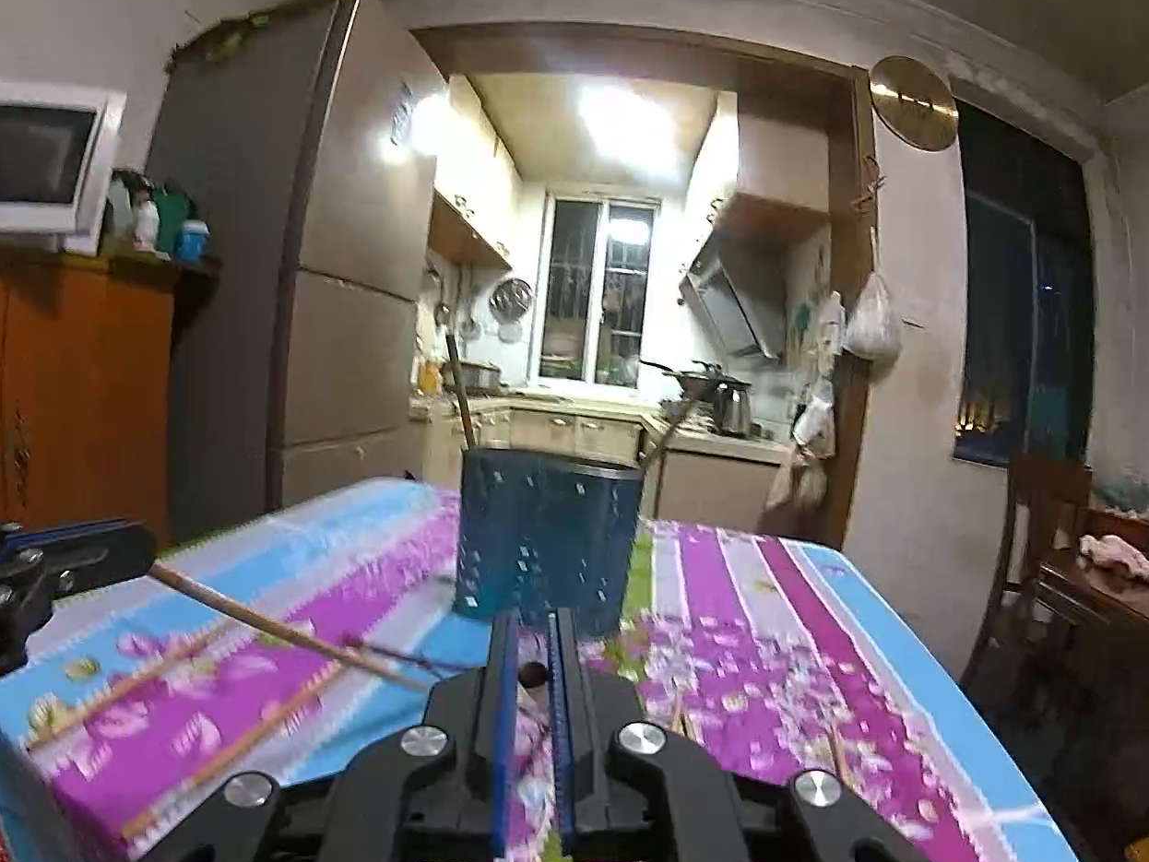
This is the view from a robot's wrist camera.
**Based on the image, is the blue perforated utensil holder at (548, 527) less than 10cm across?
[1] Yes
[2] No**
[2]

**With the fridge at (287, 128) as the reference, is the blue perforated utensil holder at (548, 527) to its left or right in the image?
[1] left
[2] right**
[2]

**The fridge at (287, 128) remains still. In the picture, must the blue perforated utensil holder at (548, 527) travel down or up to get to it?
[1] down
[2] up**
[2]

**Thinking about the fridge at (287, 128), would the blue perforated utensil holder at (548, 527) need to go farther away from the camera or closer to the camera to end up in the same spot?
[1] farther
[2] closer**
[1]

